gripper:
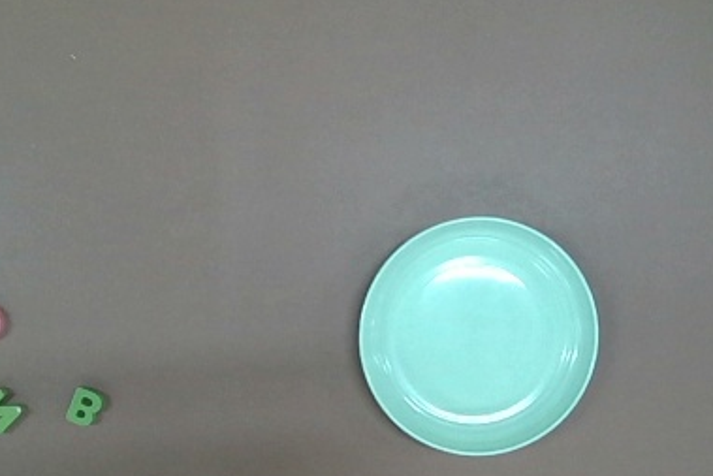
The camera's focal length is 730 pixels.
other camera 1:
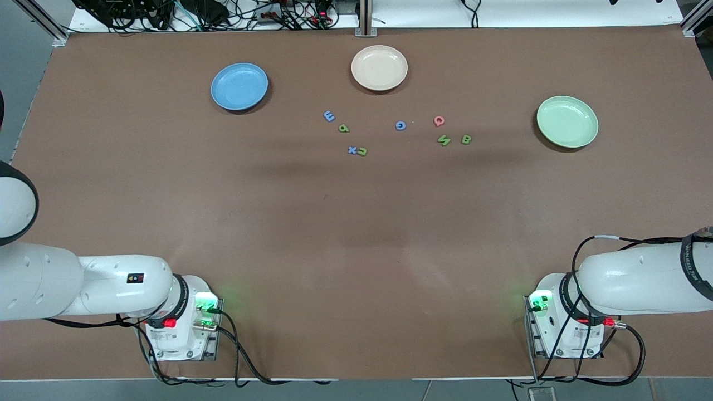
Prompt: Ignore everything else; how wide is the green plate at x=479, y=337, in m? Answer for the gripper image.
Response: Probably around 0.199 metres.

